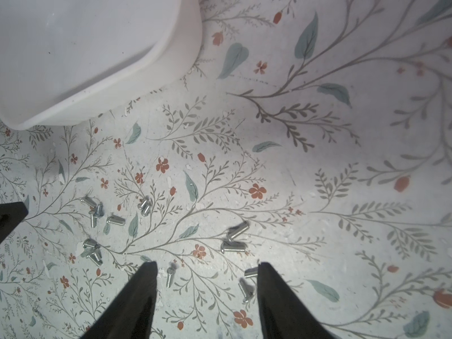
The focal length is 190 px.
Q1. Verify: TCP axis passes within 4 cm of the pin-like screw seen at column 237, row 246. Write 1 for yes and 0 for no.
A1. 0

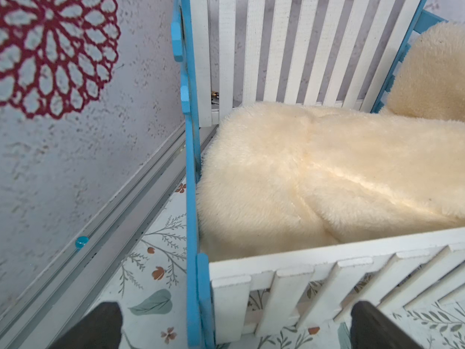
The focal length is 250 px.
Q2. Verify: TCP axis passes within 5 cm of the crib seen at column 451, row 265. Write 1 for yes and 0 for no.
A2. 0

